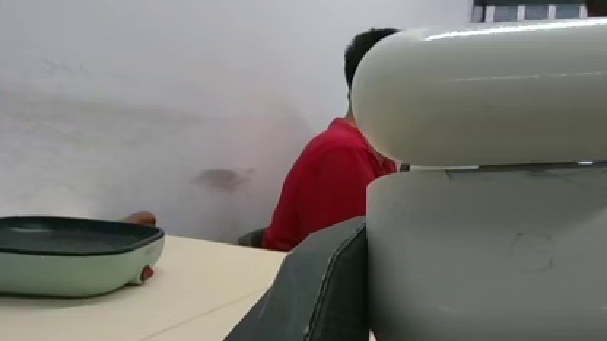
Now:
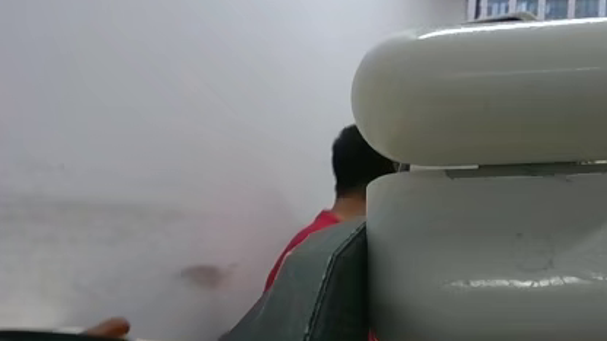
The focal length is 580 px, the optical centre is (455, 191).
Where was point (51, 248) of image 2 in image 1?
[77, 145]
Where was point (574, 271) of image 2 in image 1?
moved
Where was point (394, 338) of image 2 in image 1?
on the gripper
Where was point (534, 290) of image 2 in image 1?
moved
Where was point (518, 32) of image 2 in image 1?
on the gripper
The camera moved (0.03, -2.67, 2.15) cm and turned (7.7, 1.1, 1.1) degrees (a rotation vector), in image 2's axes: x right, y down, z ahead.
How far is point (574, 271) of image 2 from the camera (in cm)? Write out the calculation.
In image 1: it moved, so can't triangulate
Depth by eye ≈ 8.3 cm
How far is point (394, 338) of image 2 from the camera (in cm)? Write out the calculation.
In image 1: it moves with the camera, so can't triangulate
Depth by eye ≈ 8.8 cm
